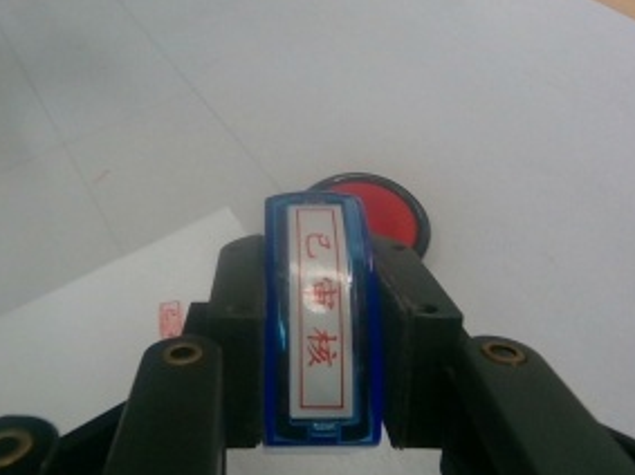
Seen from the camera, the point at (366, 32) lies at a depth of 366 millimeters.
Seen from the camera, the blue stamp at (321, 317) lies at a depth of 83 millimeters.
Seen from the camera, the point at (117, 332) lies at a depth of 221 millimeters.
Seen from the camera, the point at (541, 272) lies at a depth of 250 millimeters.
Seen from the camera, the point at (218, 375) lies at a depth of 64 millimeters.
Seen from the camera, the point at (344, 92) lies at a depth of 326 millimeters.
